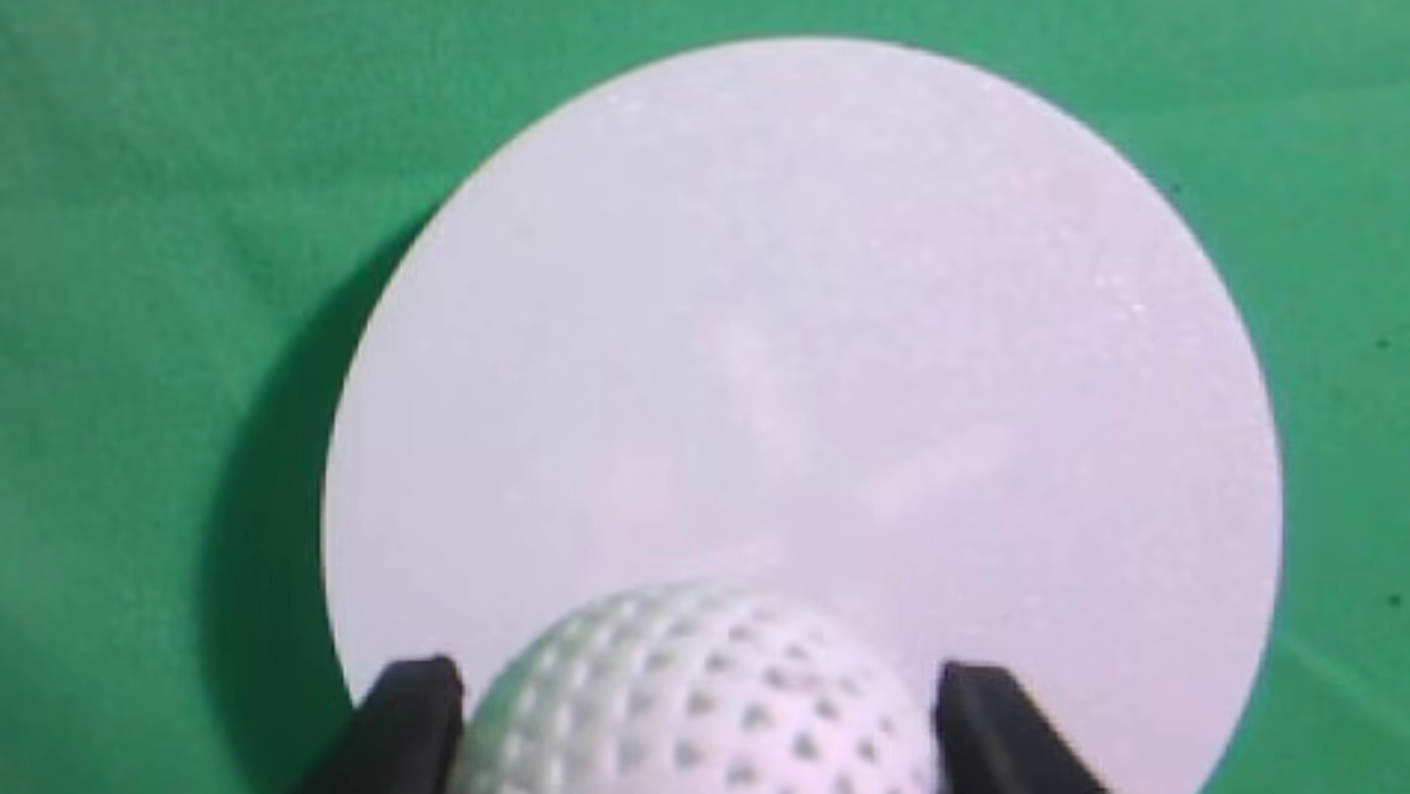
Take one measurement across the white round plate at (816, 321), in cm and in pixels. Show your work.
Physical span: about 11.2 cm
Edge pixels: (370, 327), (1278, 481)
Apparent span = sqrt((1278 - 370)^2 + (481 - 327)^2) = 921 px
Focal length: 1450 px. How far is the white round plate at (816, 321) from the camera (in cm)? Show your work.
Distance = focal length * physical span / apparent span = 1450 * 11.2 / 921 = 17.6 cm
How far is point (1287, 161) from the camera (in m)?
0.183
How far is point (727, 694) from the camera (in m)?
0.097
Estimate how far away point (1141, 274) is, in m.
0.179
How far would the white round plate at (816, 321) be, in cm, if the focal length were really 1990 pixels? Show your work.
Distance = focal length * physical span / apparent span = 1990 * 11.2 / 921 = 24.2 cm
